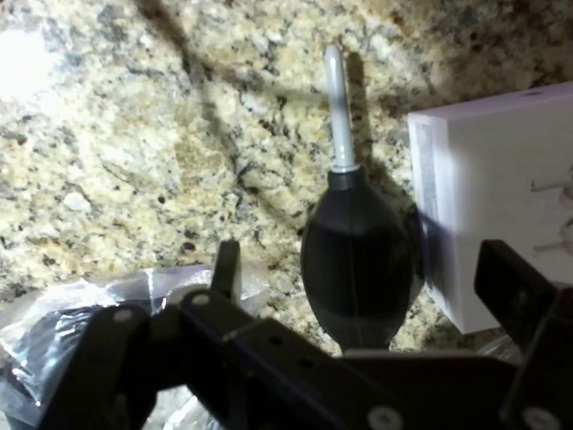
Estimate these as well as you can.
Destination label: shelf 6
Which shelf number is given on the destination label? The label gives shelf 6.
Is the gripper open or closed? The gripper is open.
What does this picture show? A black bulb-shaped blower with a grey nozzle lies on a speckled stone surface between a clear plastic bag and a white box, with a black gripper in the foreground.
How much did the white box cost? Can't tell from the photo.
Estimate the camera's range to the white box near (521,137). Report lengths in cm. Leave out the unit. 17.9
